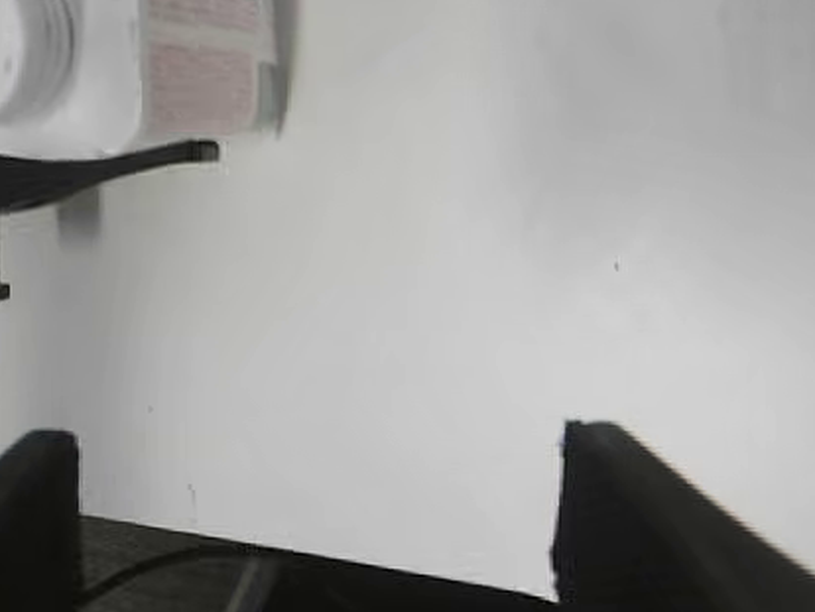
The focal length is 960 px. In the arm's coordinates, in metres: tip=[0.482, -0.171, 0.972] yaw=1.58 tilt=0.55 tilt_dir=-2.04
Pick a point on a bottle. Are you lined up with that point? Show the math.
Bottle: pixel (140, 46)
Where the gripper would land: (616, 276)
Gap right in the picture ≈ -0.103 m
Gap up in the picture ≈ 0.065 m
Picture right, in the arm's axes = (cos(yaw), sin(yaw)) = (cos(1.58), sin(1.58)) = (-0.009, 1.000)
Picture up, in the arm's axes = (-sin(yaw), cos(yaw)) = (-1.000, -0.009)
Move = gap right × picture right + gap up × picture up = -0.103 × (-0.009, 1.000) + 0.065 × (-1.000, -0.009) = (-0.064, -0.104) m
Target = tip + move = (0.482, -0.171) + (-0.064, -0.104) = (0.418, -0.275) m
Length of the move = √((-0.064)² + (-0.104)²) = 0.122 m
Lined up (within 0.02 m)? 0.122 ≥ 0.02, so no
